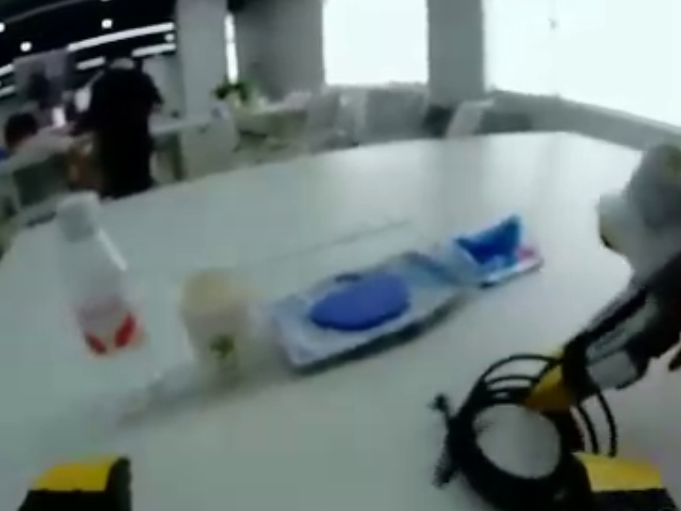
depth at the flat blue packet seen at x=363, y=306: 391 mm
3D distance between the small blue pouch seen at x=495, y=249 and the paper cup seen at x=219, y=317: 352 mm
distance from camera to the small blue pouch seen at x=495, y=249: 484 mm
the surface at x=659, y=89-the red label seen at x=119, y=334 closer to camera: The red label seen at x=119, y=334
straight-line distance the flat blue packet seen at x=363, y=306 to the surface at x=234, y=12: 6919 mm
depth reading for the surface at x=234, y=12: 5641 mm
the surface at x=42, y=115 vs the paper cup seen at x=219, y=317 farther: The surface at x=42, y=115
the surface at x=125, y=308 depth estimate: 259 mm
